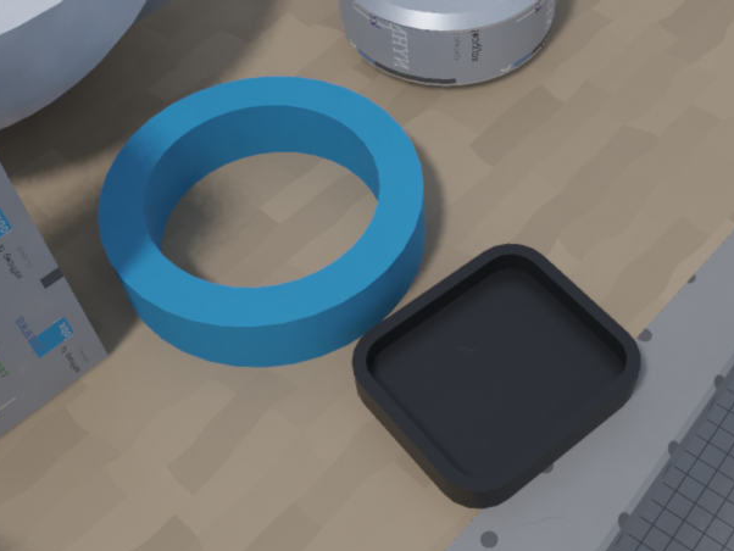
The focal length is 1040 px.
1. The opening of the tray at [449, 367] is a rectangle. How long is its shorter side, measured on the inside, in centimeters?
Around 5.7cm.
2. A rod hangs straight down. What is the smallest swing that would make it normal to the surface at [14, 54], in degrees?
Around 80°.
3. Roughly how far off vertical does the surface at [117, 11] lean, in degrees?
Around 22°.
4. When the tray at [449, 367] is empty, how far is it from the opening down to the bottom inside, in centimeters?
Around 0.8cm.
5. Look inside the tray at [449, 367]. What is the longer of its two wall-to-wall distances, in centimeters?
Around 6.5cm.
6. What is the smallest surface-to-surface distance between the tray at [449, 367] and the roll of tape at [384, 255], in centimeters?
Around 0.6cm.
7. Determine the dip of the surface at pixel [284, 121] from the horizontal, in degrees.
Around 90°.
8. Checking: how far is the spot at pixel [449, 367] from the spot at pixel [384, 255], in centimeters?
Around 4.0cm.
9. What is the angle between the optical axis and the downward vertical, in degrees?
Around 35°.
